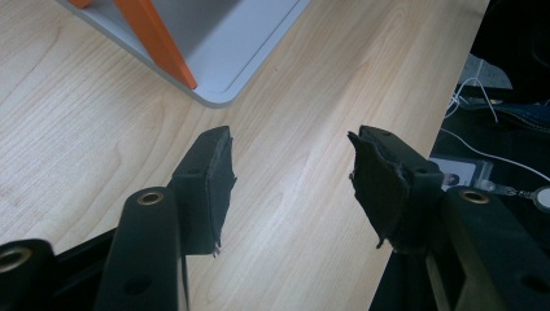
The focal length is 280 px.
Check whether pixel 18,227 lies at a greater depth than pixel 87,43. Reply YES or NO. NO
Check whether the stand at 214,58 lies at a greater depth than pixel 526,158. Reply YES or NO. NO
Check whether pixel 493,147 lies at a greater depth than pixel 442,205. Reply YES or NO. YES
